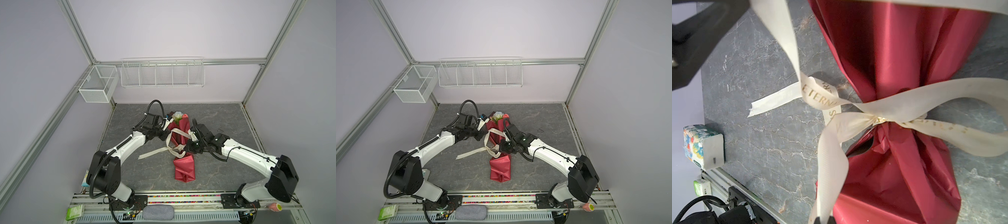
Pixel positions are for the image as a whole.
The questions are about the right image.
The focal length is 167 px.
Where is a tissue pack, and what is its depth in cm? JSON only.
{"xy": [704, 146], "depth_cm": 42.9}
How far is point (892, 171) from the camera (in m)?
0.161
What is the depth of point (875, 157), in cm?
17.7
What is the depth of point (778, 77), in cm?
30.5
